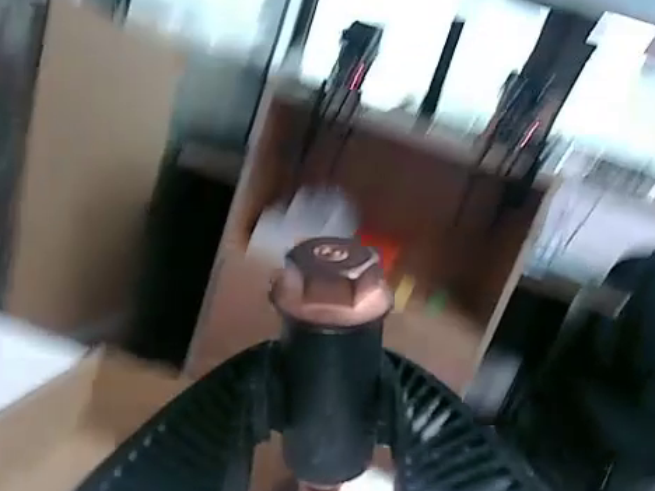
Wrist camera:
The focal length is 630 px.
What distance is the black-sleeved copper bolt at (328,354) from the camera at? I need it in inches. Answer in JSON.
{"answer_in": 4.7}
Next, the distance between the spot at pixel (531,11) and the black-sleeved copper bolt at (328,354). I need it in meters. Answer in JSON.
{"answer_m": 2.012}
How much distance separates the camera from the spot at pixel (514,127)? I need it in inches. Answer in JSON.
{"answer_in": 41.2}
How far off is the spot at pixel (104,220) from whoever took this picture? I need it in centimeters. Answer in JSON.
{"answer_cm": 145.4}
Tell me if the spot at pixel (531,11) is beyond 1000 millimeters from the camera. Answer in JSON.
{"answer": true}
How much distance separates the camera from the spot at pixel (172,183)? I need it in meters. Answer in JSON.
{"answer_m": 1.718}
